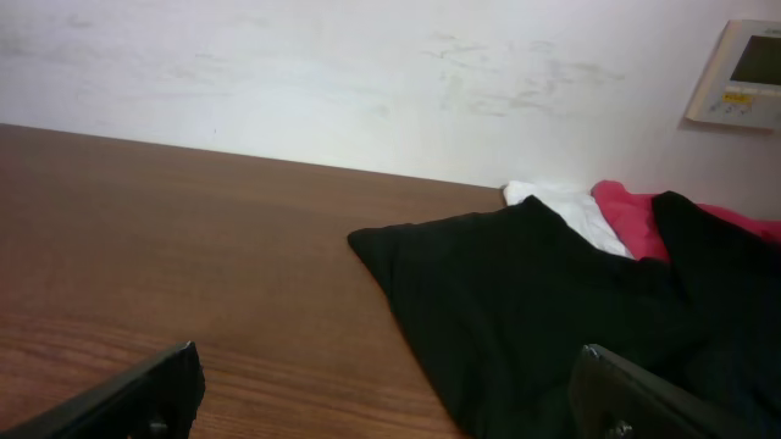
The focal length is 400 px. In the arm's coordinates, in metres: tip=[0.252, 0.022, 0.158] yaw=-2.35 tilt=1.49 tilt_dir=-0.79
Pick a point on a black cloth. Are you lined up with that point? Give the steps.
Black cloth: pixel (508, 294)
Where the gripper would land if lowered straight down: below the image
Offset right in the image ≈ 0.133 m
Offset up in the image ≈ 0.237 m
Image right, in the arm's axes = (cos(yaw), sin(yaw)) = (cos(-2.35), sin(-2.35)) = (-0.703, -0.711)
Image up, in the arm's axes = (-sin(yaw), cos(yaw)) = (0.711, -0.703)
Move = offset right * image right + offset up * image up = 0.133 * (-0.703, -0.711) + 0.237 * (0.711, -0.703) = (0.075, -0.261) m
Goal = tip + move = (0.252, 0.022) + (0.075, -0.261) = (0.327, -0.239) m
Length of the move = sqrt(0.075^2 + (-0.261)^2) = 0.272 m
Lined up (within 0.02 m)? 0.272 >= 0.02, so no
